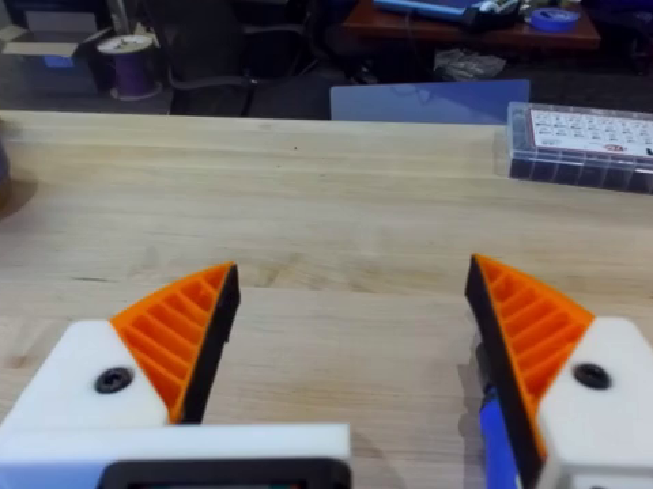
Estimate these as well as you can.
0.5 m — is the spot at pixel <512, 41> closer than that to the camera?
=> No
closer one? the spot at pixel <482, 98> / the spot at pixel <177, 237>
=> The spot at pixel <177, 237>
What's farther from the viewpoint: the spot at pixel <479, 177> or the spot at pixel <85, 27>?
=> The spot at pixel <85, 27>
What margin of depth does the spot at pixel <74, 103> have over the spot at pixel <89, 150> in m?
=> 2.25 m
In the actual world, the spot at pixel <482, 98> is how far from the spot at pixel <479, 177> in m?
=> 1.07 m
